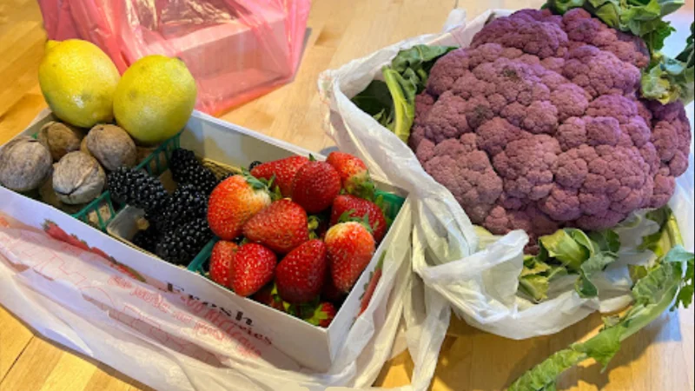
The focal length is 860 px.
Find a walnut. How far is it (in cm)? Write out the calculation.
Position in the image: (110, 147)
Endpoints: (87, 135), (136, 160)
Size in pixels = sqrt((136 - 87)^2 + (160 - 135)^2) = 55 px
Physical size ≈ 3.7 cm
Depth = focal length * physical size / size in pixels = 860 * 3.7 / 55 = 57.9 cm
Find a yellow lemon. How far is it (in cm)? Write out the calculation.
Position in the image: (155, 99)
Endpoints: (134, 138), (175, 58)
Size in pixels = sqrt((175 - 134)^2 + (138 - 58)^2) = 90 px
Physical size ≈ 6.0 cm
Depth = focal length * physical size / size in pixels = 860 * 6.0 / 90 = 57.3 cm
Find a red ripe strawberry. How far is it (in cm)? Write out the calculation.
Position in the image: (348, 253)
Endpoints: (343, 291), (354, 222)
Size in pixels = sqrt((354 - 343)^2 + (291 - 222)^2) = 70 px
Physical size ≈ 4.1 cm
Depth = focal length * physical size / size in pixels = 860 * 4.1 / 70 = 50.4 cm
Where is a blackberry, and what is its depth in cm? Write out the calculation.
Position in the image: (137, 188)
Endpoints: (109, 177), (167, 201)
Size in pixels = sqrt((167 - 109)^2 + (201 - 177)^2) = 63 px
Physical size ≈ 3.9 cm
Depth = focal length * physical size / size in pixels = 860 * 3.9 / 63 = 53.2 cm
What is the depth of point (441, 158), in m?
0.57
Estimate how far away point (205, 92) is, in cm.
70.7
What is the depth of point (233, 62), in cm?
72.2
